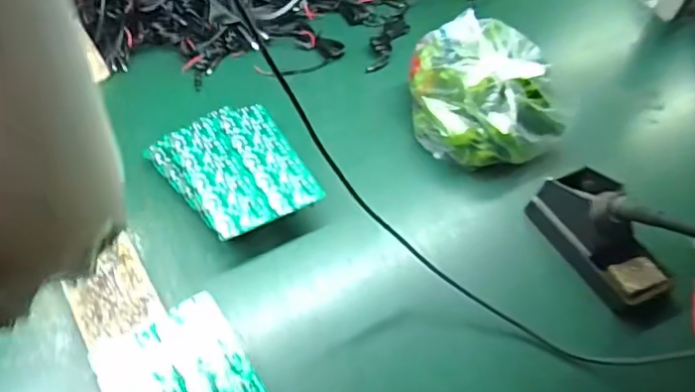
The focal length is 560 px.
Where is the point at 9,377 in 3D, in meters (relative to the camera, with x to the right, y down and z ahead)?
(-0.330, 0.177, 0.512)

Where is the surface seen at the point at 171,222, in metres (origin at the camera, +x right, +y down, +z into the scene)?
(-0.206, 0.031, 0.629)

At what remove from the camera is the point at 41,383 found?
0.511 meters

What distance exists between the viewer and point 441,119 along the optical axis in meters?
0.693

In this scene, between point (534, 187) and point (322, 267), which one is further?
point (534, 187)

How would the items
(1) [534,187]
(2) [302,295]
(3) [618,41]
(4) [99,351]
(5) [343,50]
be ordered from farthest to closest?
(3) [618,41] > (5) [343,50] > (1) [534,187] > (2) [302,295] > (4) [99,351]

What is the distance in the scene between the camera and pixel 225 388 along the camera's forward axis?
503 millimetres

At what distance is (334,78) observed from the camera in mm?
808

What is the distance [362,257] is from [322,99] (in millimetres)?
254

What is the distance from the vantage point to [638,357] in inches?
22.96

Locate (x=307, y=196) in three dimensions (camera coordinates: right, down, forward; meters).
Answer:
(-0.047, 0.000, 0.621)

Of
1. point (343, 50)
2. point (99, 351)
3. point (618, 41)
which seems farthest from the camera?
point (618, 41)

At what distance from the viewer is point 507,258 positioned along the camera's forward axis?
2.099ft

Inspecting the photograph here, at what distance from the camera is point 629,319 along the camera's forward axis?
60.6 cm

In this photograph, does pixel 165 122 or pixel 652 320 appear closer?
pixel 652 320

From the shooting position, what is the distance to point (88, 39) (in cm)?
77.9

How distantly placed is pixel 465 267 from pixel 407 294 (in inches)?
3.01

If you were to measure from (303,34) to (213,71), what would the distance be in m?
0.147

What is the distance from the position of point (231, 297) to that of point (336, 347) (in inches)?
4.81

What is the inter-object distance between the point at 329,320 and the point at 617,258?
0.305 metres

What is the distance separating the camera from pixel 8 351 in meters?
0.526

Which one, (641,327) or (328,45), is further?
(328,45)

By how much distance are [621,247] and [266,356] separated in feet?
1.263
